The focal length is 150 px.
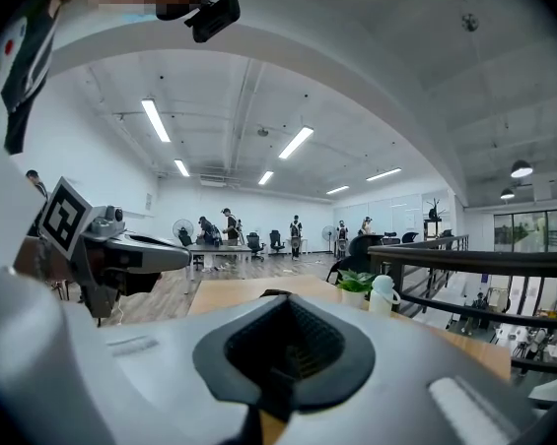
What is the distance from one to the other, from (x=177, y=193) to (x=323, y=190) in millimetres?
6350

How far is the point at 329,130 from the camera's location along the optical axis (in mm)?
3369

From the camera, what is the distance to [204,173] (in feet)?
17.344

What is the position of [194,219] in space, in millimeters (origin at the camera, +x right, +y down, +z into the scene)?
(-3323, -132, 5528)

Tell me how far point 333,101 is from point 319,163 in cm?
296.3

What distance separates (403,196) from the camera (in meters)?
4.244

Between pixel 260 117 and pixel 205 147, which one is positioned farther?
pixel 205 147

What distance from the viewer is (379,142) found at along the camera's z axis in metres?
3.509

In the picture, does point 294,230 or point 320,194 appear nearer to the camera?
point 294,230

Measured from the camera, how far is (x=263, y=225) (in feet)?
20.566

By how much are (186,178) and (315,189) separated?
220.53 inches

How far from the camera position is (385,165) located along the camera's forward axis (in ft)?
15.420

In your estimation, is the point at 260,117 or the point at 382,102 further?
the point at 260,117

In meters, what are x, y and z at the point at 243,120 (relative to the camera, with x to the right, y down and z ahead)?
(-0.796, -2.275, 2.921)

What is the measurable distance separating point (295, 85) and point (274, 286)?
3148 millimetres

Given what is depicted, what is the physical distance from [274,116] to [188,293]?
4064mm

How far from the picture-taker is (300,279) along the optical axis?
1087 mm

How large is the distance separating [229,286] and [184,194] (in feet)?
19.308

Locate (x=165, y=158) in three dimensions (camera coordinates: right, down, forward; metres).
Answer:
(-3.791, -2.121, 4.098)

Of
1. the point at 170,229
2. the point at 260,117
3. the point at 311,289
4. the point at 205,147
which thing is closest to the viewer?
the point at 311,289

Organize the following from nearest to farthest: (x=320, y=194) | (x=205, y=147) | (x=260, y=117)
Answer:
(x=260, y=117) < (x=205, y=147) < (x=320, y=194)

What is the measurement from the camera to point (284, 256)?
6305 millimetres

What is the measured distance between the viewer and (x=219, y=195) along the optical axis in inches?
228.12
